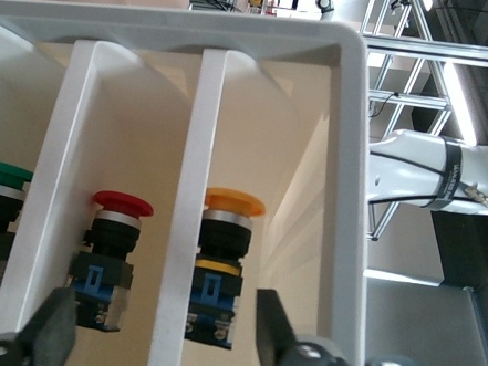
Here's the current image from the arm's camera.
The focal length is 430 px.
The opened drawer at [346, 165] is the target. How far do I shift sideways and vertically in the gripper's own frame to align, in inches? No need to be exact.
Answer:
3 in right; 2 in up
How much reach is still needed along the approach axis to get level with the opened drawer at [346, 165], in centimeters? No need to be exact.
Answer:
2 cm
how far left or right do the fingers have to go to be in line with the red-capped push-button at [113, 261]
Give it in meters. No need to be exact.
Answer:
0.03 m left
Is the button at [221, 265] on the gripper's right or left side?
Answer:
Right
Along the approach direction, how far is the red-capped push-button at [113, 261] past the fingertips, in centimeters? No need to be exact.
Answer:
8 cm
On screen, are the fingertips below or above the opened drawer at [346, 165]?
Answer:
Below
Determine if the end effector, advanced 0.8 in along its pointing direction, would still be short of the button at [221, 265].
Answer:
Yep
